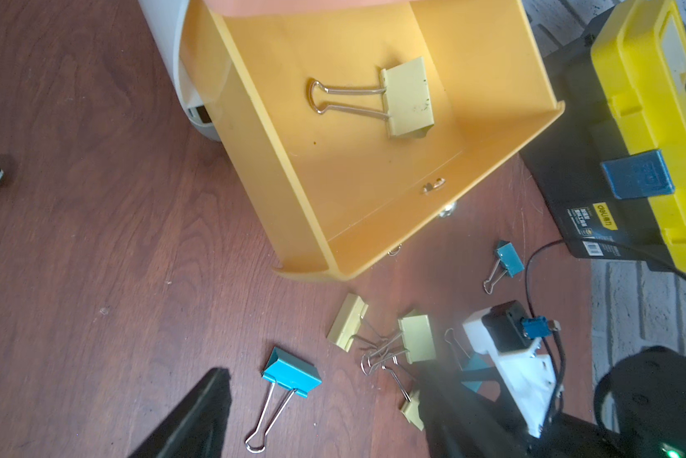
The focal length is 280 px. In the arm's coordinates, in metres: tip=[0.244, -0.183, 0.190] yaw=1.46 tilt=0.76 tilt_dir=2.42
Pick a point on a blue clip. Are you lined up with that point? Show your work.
Blue clip: at (287, 372)
Going straight down, the gripper lands at: (232, 300)
Gap right in the picture ≈ 0.048 m
Gap up in the picture ≈ -0.061 m
Picture right, in the arm's axes = (cos(yaw), sin(yaw)) = (cos(1.46), sin(1.46)) = (0.111, 0.994)
Picture up, in the arm's axes = (-sin(yaw), cos(yaw)) = (-0.994, 0.111)
Move = gap right × picture right + gap up × picture up = 0.048 × (0.111, 0.994) + (-0.061) × (-0.994, 0.111) = (0.066, 0.041) m
New position = tip + move = (0.244, -0.183) + (0.066, 0.041) = (0.310, -0.142) m
Length of the move = √(0.066² + 0.041²) = 0.078 m
Lined up (within 0.02 m)? 0.078 ≥ 0.02, so no
